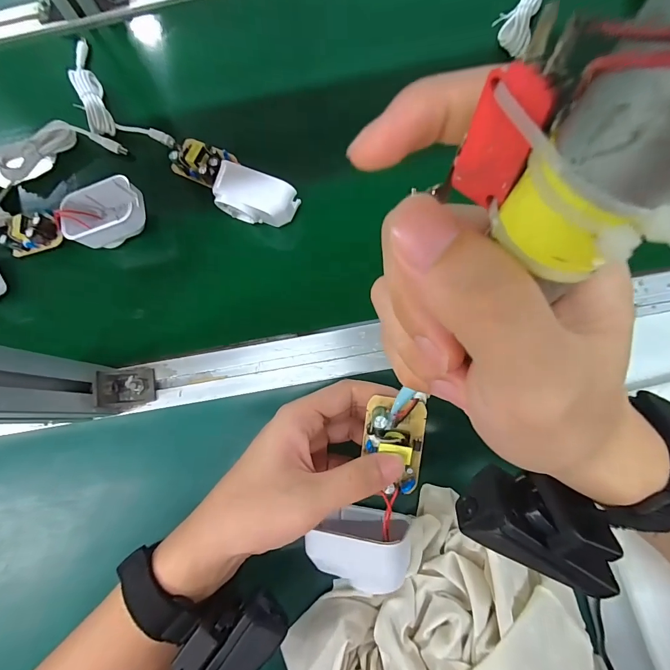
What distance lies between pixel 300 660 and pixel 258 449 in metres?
0.15

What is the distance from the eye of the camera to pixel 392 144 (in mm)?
99

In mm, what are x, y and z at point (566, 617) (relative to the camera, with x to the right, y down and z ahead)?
(142, 174, 232)

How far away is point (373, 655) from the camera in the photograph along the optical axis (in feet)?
0.80

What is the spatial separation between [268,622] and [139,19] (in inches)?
24.86

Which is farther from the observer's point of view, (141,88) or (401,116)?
(141,88)

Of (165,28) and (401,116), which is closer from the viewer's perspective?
(401,116)

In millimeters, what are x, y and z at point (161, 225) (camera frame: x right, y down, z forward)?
(-174, -110, 375)

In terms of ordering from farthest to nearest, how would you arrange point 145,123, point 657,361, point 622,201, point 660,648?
point 145,123, point 657,361, point 660,648, point 622,201

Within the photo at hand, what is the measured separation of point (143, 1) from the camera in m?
0.44

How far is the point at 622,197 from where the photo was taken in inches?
2.57

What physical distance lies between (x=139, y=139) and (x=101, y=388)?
0.810ft

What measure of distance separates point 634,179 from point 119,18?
59.1 centimetres

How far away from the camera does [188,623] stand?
21.1cm

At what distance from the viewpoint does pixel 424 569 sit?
255 mm

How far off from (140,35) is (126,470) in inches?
20.23

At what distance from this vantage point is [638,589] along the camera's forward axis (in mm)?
243

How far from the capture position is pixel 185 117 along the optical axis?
55.4cm

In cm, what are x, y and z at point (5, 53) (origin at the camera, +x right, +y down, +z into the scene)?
(-85.7, -73.3, 97.0)

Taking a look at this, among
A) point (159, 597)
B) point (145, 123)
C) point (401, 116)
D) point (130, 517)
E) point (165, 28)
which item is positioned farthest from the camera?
point (145, 123)

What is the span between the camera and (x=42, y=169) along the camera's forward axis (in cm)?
38.5

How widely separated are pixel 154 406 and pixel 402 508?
219 mm

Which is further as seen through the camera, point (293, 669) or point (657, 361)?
point (657, 361)
